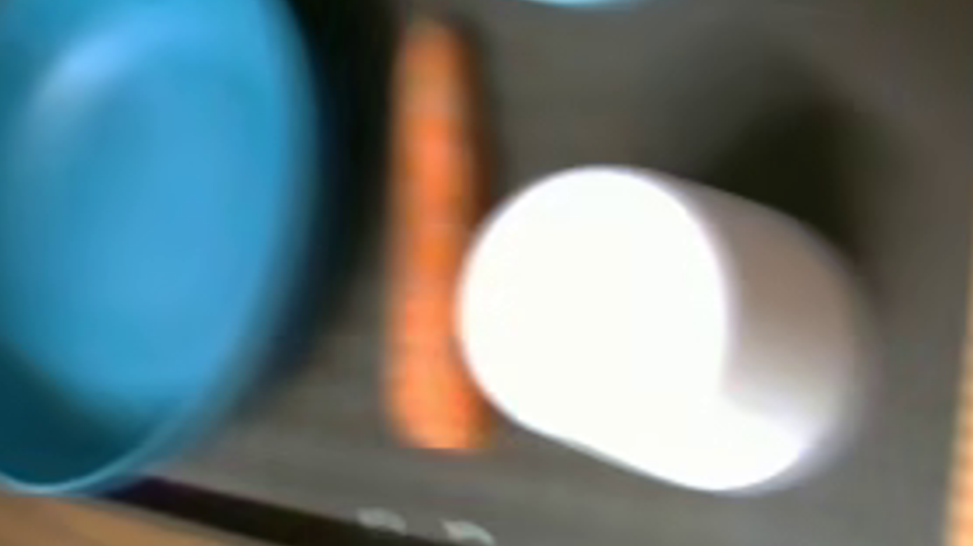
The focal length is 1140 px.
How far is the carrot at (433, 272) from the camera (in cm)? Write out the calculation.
Real size ≈ 13.3 cm
Opposite edges: (426, 19), (438, 449)
Size in the image = √((438 - 426)² + (449 - 19)²) = 430 px
Depth = focal length × real size / size in the image = 1140 × 13.3 / 430 = 35.3 cm
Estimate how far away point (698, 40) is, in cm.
30.7
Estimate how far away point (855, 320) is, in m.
0.276
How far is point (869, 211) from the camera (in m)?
0.279
